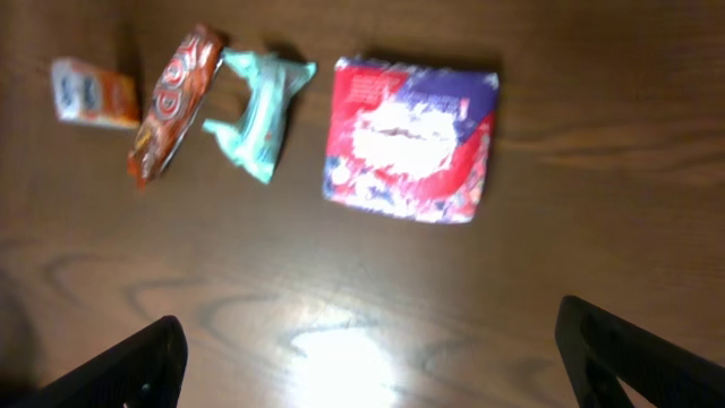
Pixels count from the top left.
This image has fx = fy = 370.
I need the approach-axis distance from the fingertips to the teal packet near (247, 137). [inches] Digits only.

9.8

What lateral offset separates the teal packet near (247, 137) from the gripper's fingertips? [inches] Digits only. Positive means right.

-4.0

